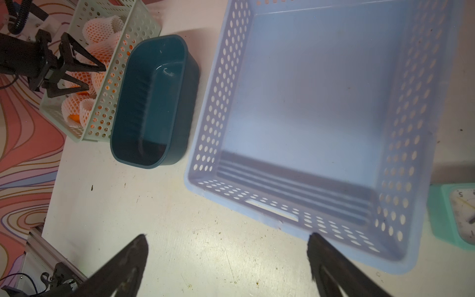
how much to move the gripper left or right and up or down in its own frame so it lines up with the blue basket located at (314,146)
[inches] You'd move 5.1 inches right and 1.0 inches down.
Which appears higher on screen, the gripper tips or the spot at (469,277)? The gripper tips are higher in the 2D image.
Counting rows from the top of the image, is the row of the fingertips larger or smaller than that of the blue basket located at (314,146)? The row number is larger for the fingertips.
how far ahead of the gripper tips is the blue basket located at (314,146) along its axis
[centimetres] Something like 16.9 centimetres.
